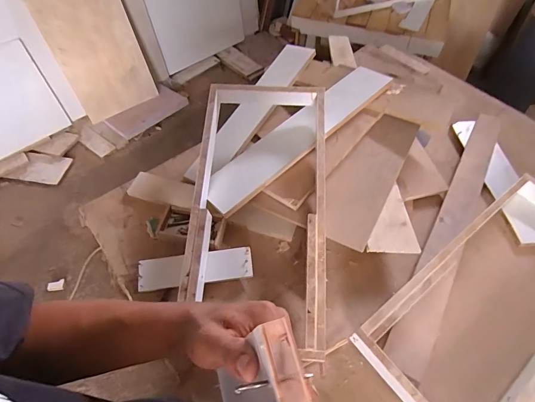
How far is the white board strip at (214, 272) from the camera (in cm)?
74.6
